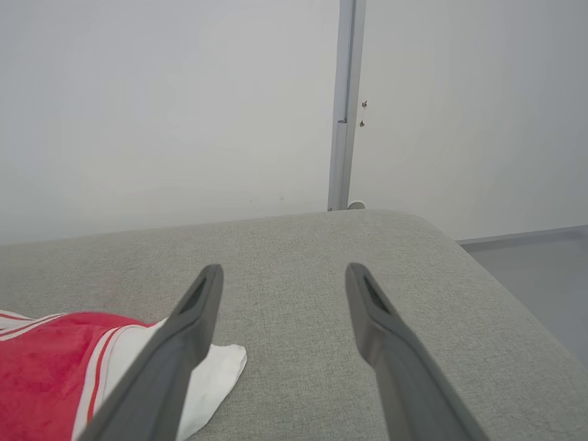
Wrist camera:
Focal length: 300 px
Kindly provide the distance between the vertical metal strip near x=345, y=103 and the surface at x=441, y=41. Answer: Approximately 21.0 cm.
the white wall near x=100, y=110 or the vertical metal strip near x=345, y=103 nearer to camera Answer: The white wall.
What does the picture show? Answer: A gripper's two fingers reach over a flat surface with a cloth lying on it, in front of a pale wall.
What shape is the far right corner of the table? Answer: It is rounded.
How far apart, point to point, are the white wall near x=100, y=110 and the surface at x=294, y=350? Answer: Approximately 46.6 cm.
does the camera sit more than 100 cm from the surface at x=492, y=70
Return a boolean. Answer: False
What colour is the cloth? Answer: The cloth is red and white.
